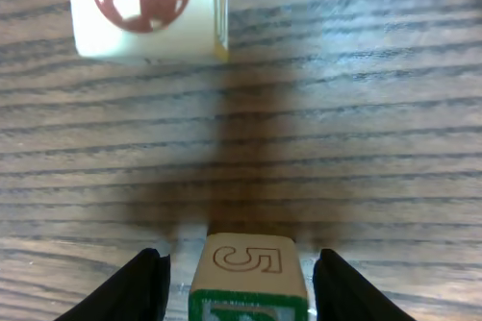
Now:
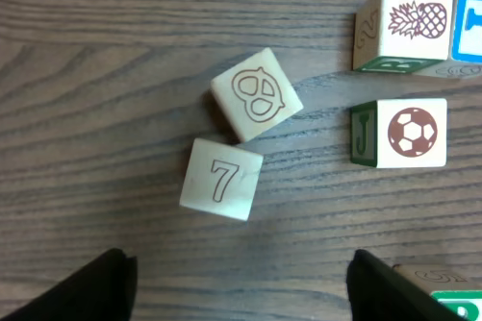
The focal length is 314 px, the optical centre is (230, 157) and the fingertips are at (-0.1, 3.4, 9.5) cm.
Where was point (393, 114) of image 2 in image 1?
out of view
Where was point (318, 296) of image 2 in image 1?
[100, 267]
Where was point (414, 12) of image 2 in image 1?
out of view
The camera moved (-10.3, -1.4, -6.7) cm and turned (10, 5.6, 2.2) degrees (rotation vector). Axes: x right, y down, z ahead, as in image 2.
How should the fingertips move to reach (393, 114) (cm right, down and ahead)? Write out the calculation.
Same point in image 1: out of view, so can't triangulate
Depth: about 13.1 cm
Right of the camera = (x - centre x) * depth / focal length = (393 - 230) * 13.1 / 314 = 6.8 cm
Down from the camera = (y - centre y) * depth / focal length = (114 - 157) * 13.1 / 314 = -1.8 cm
Offset = (right, down, depth) - fingertips = (6.8, -1.8, 13.1) - (-0.1, 3.4, 9.5) = (6.9, -5.2, 3.6) cm
Between the fingers? no
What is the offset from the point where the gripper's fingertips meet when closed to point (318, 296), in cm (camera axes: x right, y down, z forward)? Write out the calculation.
Same point in image 1: (100, 267)
Lens distortion: small
Without the rotation = (100, 267) rotated by (-10, -5.6, -2.2) degrees = (55, 347)
Parallax in x = 55 - 318 = -263 px
Pixels from centre = 55 - 230 = -175 px
Depth = (focal length * move right - pixels from centre * move ahead) / parallax = (314 * (-10.3) - (-175) * (-6.7)) / (-263) = (-3234.2 - 1172.5) / (-263) = -4406.7 / (-263) = 16.8 cm
Right of the camera = (x - centre x) * depth / focal length = (318 - 230) * 16.8 / 314 = 4.7 cm
Down from the camera = (y - centre y) * depth / focal length = (296 - 157) * 16.8 / 314 = 7.4 cm
Offset = (right, down, depth) - fingertips = (4.7, 7.4, 16.8) - (-0.1, 3.4, 9.5) = (4.8, 4.0, 7.3) cm
Between the fingers? no
